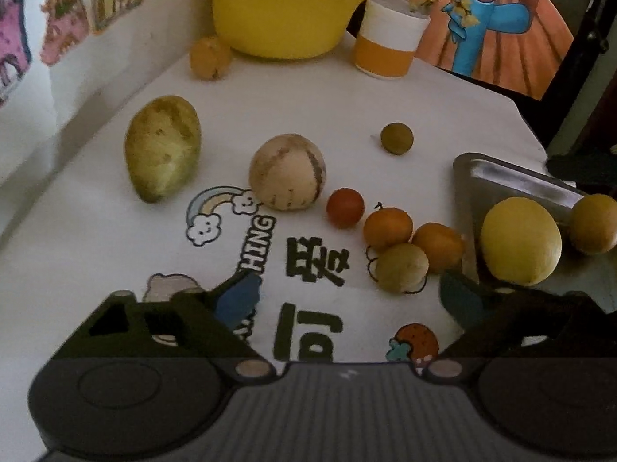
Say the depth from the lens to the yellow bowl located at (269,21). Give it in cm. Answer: From the viewpoint of this photo, the yellow bowl located at (269,21) is 30 cm away.
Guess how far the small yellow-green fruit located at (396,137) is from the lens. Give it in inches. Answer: Looking through the camera, the small yellow-green fruit located at (396,137) is about 11 in away.
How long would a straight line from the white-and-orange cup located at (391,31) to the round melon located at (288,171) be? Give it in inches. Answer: distance from the white-and-orange cup located at (391,31) to the round melon located at (288,171) is roughly 10 in
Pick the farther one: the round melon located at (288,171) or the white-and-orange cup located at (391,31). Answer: Of the round melon located at (288,171) and the white-and-orange cup located at (391,31), the more remote from the camera is the white-and-orange cup.
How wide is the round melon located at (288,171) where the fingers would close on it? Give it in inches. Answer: The round melon located at (288,171) is roughly 2 in across.
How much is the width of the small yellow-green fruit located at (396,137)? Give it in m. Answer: The physical width of the small yellow-green fruit located at (396,137) comes out to 0.03 m.
